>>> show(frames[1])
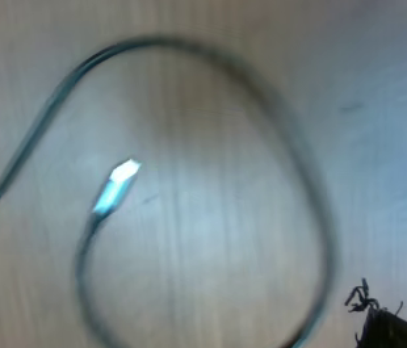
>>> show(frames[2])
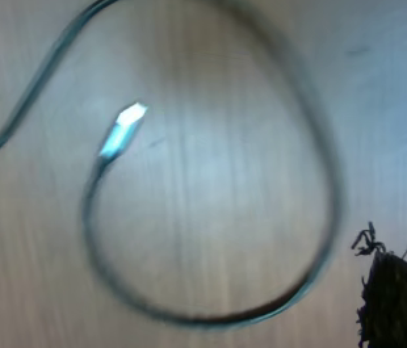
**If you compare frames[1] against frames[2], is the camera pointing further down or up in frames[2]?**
down

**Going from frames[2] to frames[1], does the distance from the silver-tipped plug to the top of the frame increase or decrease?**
increase

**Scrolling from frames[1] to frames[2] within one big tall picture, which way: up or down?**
down

